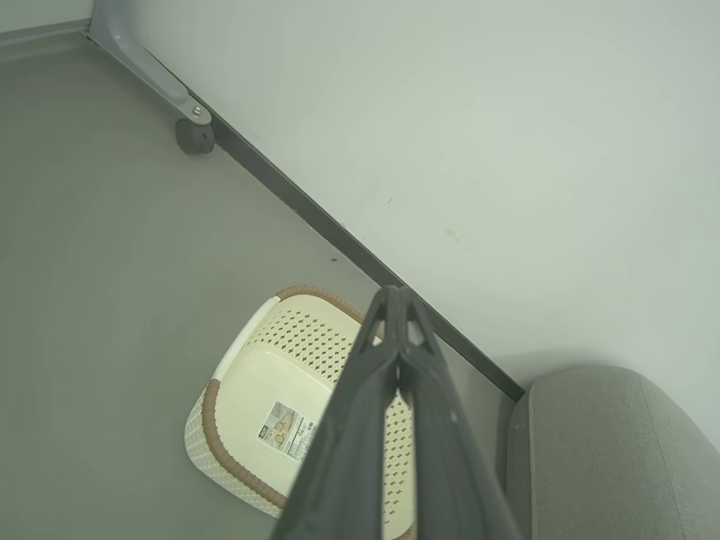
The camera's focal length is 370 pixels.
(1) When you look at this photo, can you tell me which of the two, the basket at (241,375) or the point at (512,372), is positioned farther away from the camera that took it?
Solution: the point at (512,372)
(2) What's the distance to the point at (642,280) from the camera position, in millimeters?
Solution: approximately 576 mm
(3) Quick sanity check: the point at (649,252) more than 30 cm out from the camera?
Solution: yes
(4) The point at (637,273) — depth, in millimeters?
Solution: approximately 572 mm
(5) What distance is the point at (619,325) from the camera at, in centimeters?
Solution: approximately 63.8 cm
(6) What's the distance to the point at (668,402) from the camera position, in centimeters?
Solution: approximately 57.8 cm
